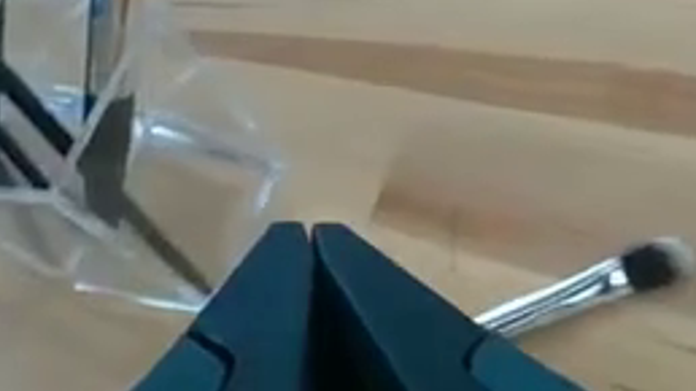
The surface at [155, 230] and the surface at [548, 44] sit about 130 mm from each other.
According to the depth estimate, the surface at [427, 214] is 241 mm from the camera.
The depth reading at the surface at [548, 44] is 251 mm.
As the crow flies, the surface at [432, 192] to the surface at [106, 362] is 107 mm.
